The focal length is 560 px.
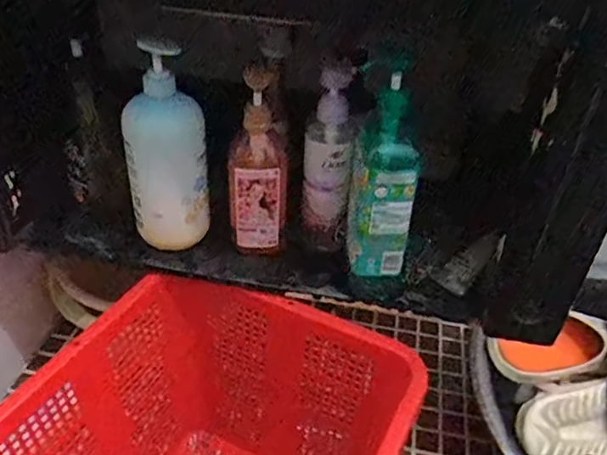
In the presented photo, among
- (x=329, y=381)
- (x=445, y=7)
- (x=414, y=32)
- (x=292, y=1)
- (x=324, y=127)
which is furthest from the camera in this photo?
(x=329, y=381)

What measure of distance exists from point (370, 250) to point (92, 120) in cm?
38.1

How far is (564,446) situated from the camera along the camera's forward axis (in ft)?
2.505

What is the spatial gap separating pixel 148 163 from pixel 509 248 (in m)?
0.429

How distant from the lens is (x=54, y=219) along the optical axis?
732 millimetres

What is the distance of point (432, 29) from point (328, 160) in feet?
0.750

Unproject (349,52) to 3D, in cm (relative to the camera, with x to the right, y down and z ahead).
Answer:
(4.7, -18.0, 57.7)

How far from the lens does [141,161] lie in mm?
657

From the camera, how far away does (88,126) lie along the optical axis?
0.704m

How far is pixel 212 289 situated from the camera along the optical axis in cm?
73.3

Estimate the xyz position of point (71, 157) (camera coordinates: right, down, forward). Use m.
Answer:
(-0.295, -0.089, 0.714)

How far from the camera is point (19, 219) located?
2.370ft

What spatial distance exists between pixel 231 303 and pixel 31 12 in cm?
41.9

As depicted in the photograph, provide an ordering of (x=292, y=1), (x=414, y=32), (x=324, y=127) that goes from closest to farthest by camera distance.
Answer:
(x=414, y=32), (x=292, y=1), (x=324, y=127)

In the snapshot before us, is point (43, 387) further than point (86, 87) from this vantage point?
No

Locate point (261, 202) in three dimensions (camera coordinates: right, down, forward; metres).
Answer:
(-0.050, -0.030, 0.679)

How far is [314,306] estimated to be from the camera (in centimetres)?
68.4

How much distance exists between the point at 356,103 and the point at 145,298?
0.437m

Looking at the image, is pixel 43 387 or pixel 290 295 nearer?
pixel 43 387

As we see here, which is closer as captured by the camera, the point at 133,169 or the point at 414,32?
the point at 414,32

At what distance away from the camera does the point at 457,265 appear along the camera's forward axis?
70.0 centimetres

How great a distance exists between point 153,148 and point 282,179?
15.5 cm

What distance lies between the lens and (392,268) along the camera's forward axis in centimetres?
64.8
